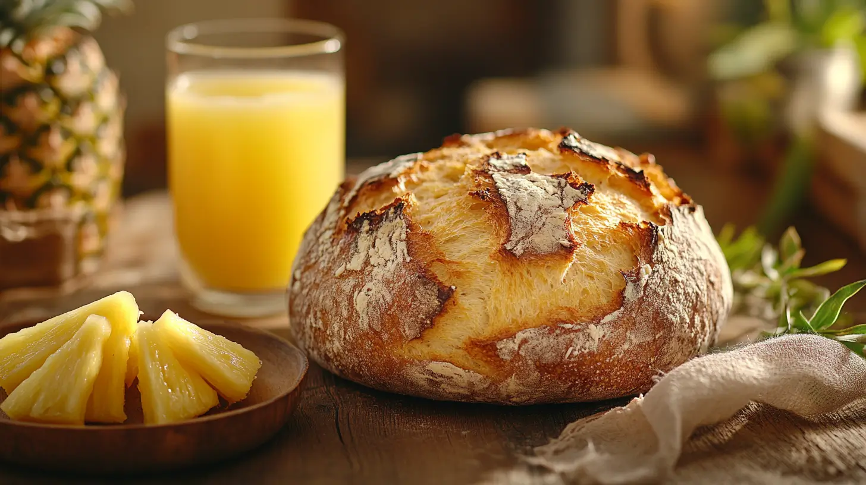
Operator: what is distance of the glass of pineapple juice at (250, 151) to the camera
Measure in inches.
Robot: 26.9 in
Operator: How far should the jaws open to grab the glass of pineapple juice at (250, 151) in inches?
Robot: 3.4 in
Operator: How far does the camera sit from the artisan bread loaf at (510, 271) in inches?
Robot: 22.0 in
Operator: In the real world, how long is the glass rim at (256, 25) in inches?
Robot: 3.6 in
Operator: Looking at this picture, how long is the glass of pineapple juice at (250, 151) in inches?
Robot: 5.9 in
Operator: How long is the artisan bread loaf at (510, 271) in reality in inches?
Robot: 7.0 in
